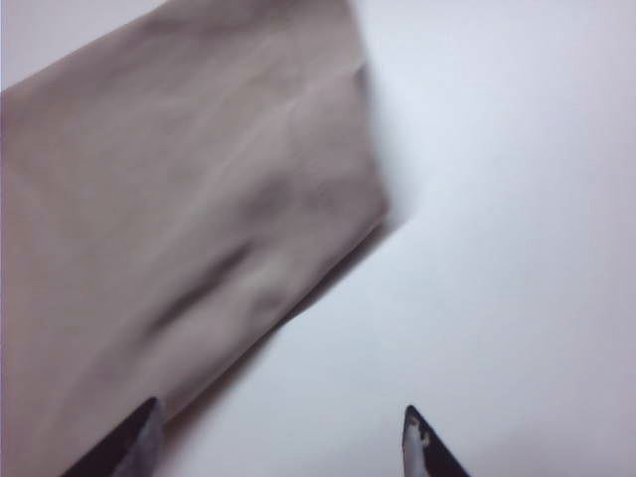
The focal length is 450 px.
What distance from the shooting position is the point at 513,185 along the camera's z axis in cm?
14.6

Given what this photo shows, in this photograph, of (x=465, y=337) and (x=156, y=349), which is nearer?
(x=465, y=337)

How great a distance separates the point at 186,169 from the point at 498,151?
12.2 centimetres

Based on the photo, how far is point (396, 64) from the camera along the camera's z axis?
6.51 inches

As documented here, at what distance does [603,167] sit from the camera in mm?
138

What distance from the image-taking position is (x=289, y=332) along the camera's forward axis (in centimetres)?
16.5

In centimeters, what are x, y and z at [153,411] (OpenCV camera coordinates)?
(-3.3, 3.4, 8.7)

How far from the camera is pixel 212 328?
6.89 inches

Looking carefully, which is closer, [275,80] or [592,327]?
[592,327]

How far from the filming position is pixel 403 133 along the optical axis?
161mm

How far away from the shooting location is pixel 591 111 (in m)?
0.141

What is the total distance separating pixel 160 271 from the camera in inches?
7.36

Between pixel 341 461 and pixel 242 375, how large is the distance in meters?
0.046

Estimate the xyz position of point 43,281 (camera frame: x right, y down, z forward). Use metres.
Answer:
(-0.128, 0.020, 0.208)

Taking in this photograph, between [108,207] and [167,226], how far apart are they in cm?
3.3

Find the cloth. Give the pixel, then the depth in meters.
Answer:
(180,220), 0.187 meters

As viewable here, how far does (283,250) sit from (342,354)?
0.043 meters

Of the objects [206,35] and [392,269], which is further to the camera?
[206,35]
